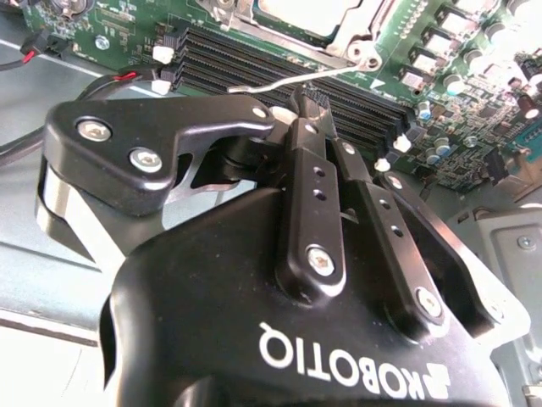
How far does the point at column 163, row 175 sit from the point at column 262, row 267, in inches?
1.1 inches or so.
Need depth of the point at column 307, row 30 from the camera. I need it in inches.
Roughly 6.6 inches from the viewpoint.
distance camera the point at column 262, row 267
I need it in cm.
Roughly 6.3 centimetres.
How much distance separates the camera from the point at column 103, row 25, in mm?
Maybe 184 millimetres.
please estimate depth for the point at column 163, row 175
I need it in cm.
Around 6.9 centimetres.
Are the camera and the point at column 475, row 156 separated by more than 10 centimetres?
yes
